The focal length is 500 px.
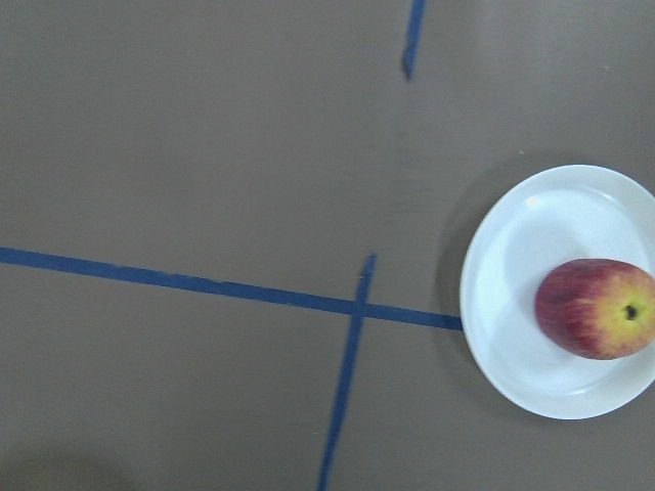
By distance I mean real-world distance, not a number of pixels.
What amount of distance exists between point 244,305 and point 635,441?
32.5cm

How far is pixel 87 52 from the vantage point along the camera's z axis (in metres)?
0.34

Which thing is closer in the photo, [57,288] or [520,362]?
[57,288]

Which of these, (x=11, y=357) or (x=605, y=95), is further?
(x=605, y=95)

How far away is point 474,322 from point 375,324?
0.07 meters

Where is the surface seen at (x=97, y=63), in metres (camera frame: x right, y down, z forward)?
(-0.189, -0.125, 0.342)

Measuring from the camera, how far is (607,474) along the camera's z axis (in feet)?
1.29

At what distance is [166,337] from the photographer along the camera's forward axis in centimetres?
34.4

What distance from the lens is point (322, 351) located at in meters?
0.36

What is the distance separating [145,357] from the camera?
34.2 centimetres

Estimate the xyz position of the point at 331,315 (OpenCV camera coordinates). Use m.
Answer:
(-0.030, 0.051, 0.363)

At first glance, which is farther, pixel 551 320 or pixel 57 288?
pixel 551 320

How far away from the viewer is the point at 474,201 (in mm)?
382

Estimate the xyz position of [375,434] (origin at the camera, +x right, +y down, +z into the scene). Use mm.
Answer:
(2, 138, 366)

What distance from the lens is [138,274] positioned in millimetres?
342

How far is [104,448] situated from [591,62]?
0.46 meters

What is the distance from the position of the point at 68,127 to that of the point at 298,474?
0.947 feet

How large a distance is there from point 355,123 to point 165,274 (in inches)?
6.79

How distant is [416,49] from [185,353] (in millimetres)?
278

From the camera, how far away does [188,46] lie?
0.35m

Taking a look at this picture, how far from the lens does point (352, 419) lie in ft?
1.19
